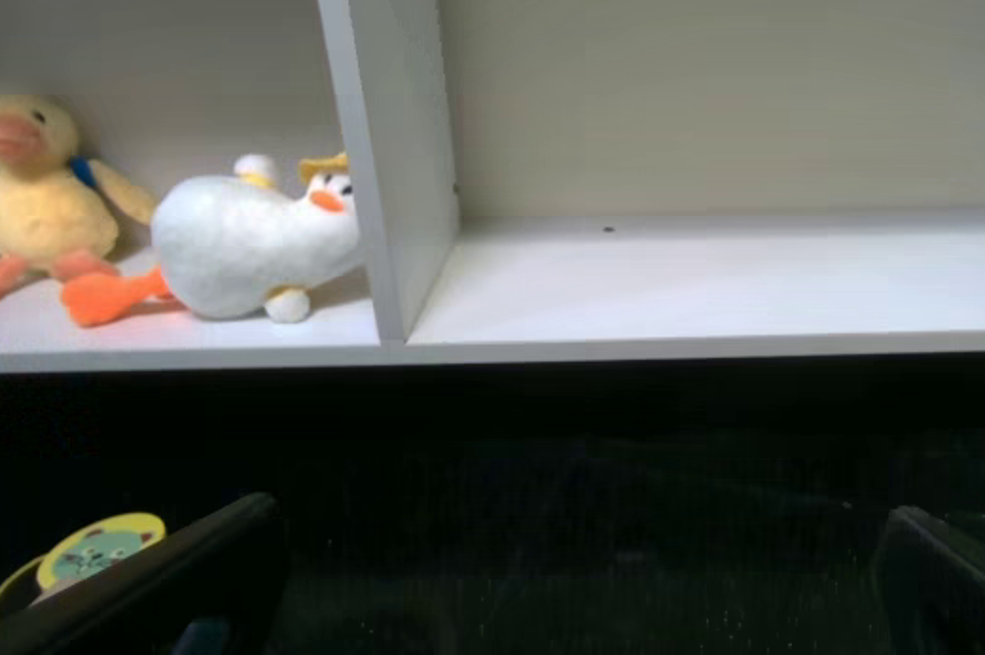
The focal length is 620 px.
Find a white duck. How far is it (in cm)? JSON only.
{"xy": [250, 245], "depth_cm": 31.8}
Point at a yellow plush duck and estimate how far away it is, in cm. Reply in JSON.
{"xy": [48, 220], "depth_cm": 38.0}
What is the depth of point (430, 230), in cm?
37.0
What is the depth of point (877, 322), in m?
0.326
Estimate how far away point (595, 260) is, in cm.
40.9
